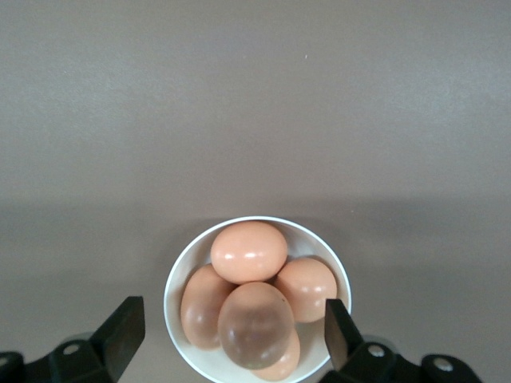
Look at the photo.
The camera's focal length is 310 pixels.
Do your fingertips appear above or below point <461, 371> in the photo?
above

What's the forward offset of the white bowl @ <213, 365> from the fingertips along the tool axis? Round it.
roughly 4 centimeters

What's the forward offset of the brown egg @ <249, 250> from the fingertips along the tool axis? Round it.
roughly 3 centimeters

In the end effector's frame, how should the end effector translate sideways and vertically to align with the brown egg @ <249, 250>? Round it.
right: 1 centimeter; up: 2 centimeters

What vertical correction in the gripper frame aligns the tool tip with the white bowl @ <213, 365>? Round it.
down: 6 centimeters

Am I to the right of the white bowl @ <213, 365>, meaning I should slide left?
yes

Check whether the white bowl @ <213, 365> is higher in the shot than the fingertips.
no

